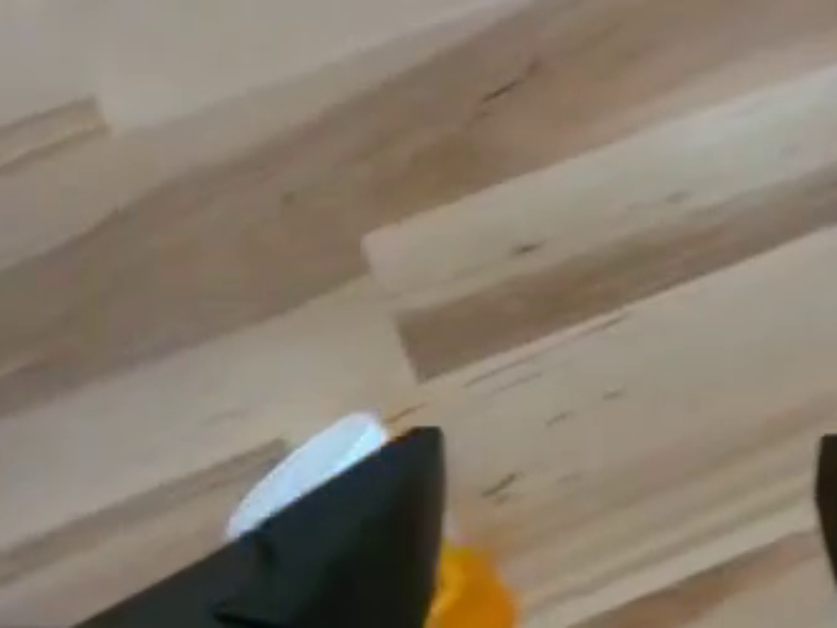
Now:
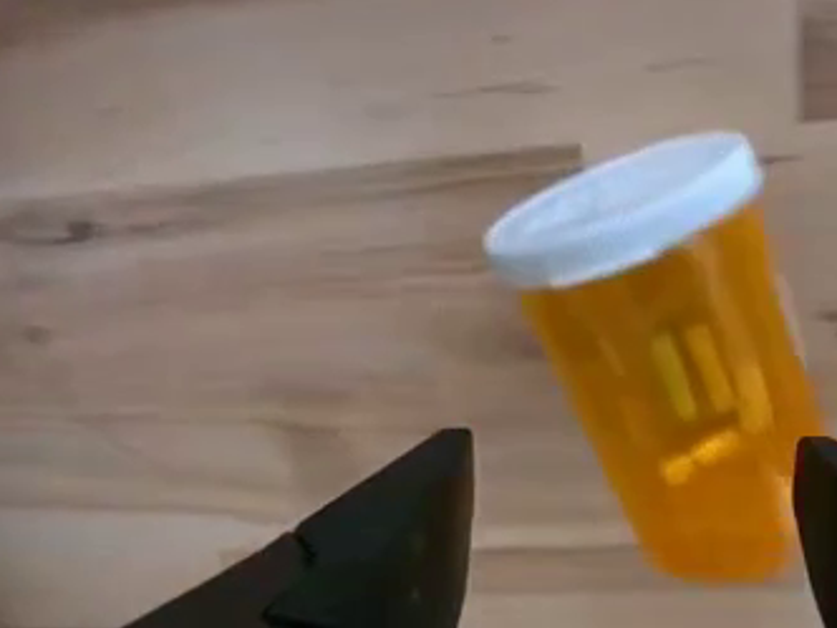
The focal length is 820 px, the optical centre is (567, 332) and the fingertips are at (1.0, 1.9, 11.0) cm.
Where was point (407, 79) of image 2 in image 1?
[153, 430]
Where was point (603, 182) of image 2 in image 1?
[302, 459]
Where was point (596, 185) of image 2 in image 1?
[297, 466]
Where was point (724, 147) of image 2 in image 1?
[366, 425]
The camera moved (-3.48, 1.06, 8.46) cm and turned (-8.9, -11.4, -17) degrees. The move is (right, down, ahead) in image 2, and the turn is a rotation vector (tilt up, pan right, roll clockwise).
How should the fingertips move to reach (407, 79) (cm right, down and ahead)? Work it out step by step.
Same point in image 1: (153, 430)
Lens distortion: small
Without the rotation = (153, 430) rotated by (8.9, 11.4, 17) degrees = (347, 208)
Shift in y = 208 − 79 = 129 px
Pixels from centre = 208 − 332 = -124 px
Depth = (focal length × move down − pixels from centre × move ahead) ÷ shift = (820 × 1.06 − (-124) × 8.46) ÷ 129 = (869.2 − (-1049.04)) ÷ 129 = 1918.24 ÷ 129 = 14.9 cm
Right of the camera = (x − centre x) × depth ÷ focal length = (407 − 567) × 14.9 ÷ 820 = -2.9 cm
Down from the camera = (y − centre y) × depth ÷ focal length = (79 − 332) × 14.9 ÷ 820 = -4.6 cm
From the fingertips = (right, down, depth) − fingertips = (-2.9, -4.6, 14.9) − (1.0, 1.9, 11.0) = (-3.9, -6.5, 3.9) cm
Would closing now pinch that exact spot? no
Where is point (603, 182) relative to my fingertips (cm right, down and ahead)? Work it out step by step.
Same point in image 1: (302, 459)
Lens distortion: small
Without the rotation = (302, 459) rotated by (8.9, 11.4, 17) degrees = (467, 274)
Shift in x = 467 − 603 = -136 px
Pixels from centre = 467 − 567 = -100 px
Depth = (focal length × move right − pixels from centre × move ahead) ÷ shift = (820 × (-3.48) − (-100) × 8.46) ÷ (-136) = (-2853.6 − (-846)) ÷ (-136) = -2007.6 ÷ (-136) = 14.8 cm
Right of the camera = (x − centre x) × depth ÷ focal length = (603 − 567) × 14.8 ÷ 820 = 0.6 cm
Down from the camera = (y − centre y) × depth ÷ focal length = (182 − 332) × 14.8 ÷ 820 = -2.7 cm
From the fingertips = (right, down, depth) − fingertips = (0.6, -2.7, 14.8) − (1.0, 1.9, 11.0) = (-0.4, -4.6, 3.8) cm
Would closing now pinch that exact spot? no
